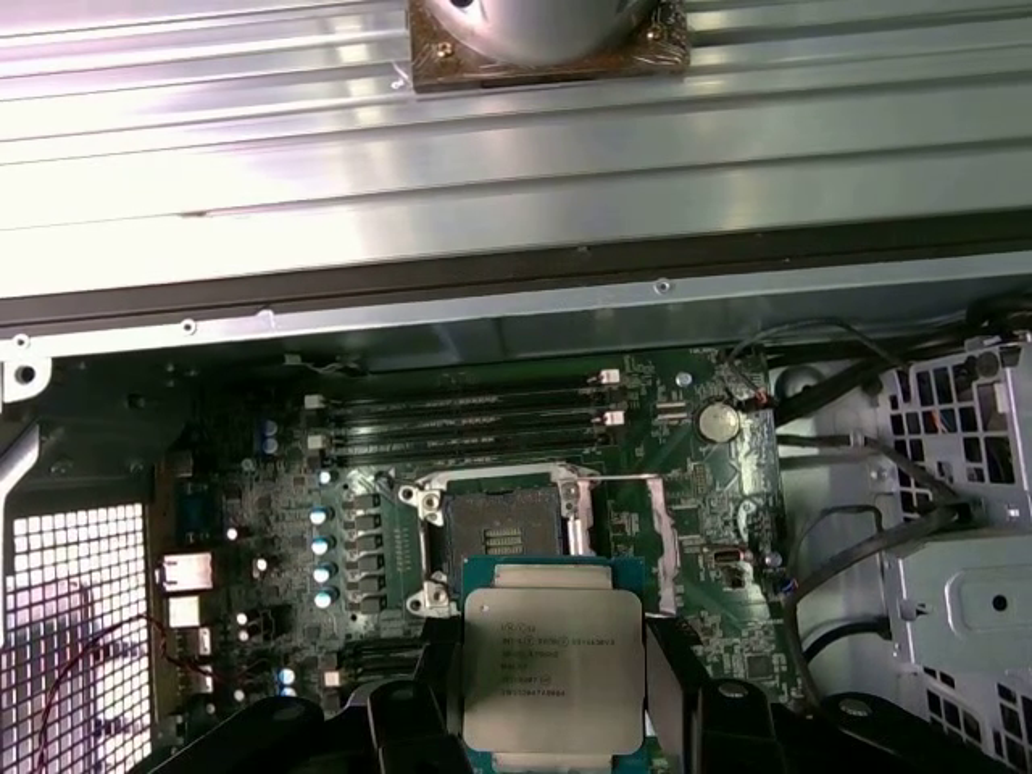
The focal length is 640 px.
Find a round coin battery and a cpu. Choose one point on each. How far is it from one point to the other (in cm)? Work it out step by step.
Round coin battery: pixel (718, 421), depth ≈ 32.1 cm
Cpu: pixel (552, 669), depth ≈ 14.6 cm
Difference in the image plane ≈ 10.6 cm
Depth difference = 32.1 − 14.6 = 17.5 cm
Total distance = √(difference in the image plane² + depth difference²) = √(10.6² + 17.5²) = 20.5 cm
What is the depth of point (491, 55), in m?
0.360
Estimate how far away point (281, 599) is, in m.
0.323
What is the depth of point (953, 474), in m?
0.283
